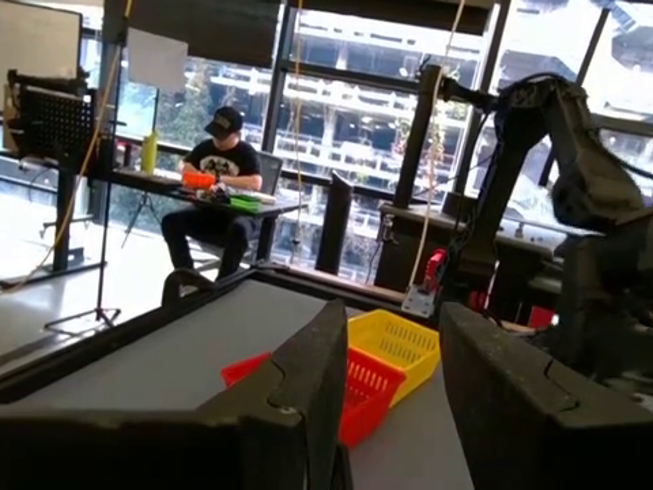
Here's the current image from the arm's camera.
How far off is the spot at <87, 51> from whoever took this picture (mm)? 2691 millimeters
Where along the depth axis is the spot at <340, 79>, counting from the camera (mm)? 2965 millimeters
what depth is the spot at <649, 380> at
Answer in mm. 371 millimeters
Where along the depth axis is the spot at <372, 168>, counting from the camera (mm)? 3008 millimeters
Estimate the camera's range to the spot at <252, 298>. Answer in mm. 723 millimeters
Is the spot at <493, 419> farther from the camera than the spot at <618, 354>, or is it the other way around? the spot at <618, 354>
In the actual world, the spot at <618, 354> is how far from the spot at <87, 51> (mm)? 3140 millimeters
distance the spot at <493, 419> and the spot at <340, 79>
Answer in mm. 3110 millimeters
